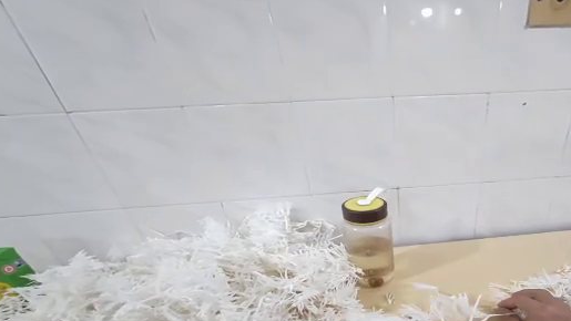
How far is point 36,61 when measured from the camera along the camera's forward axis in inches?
22.82

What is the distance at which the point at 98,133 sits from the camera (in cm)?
61.2

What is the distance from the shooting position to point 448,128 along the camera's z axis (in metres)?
0.535

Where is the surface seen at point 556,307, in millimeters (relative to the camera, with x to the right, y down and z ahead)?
(291, 212, 295)

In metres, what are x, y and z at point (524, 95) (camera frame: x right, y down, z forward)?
(0.366, -0.141, 0.493)

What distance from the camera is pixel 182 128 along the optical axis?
1.936ft

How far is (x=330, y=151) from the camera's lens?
1.883 ft

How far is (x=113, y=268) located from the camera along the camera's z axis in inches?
26.45

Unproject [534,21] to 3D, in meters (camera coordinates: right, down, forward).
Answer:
(0.339, -0.258, 0.451)

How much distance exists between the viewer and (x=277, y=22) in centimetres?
51.0

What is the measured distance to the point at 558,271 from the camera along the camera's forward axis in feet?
1.422

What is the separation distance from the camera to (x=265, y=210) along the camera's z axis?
0.614 metres
